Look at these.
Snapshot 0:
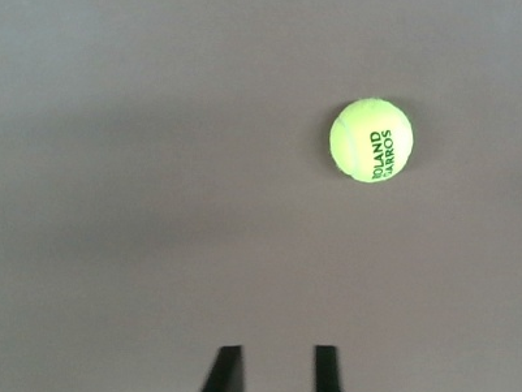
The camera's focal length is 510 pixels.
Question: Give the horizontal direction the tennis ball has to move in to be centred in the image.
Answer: left

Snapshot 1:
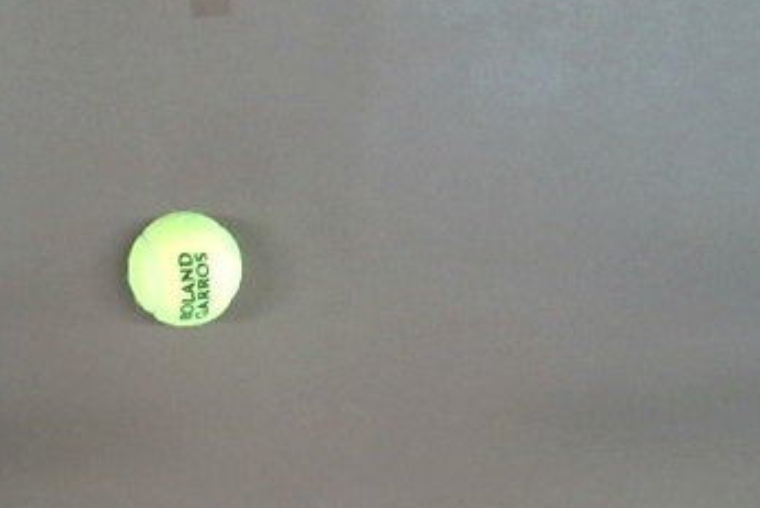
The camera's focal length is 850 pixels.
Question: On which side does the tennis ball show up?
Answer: left

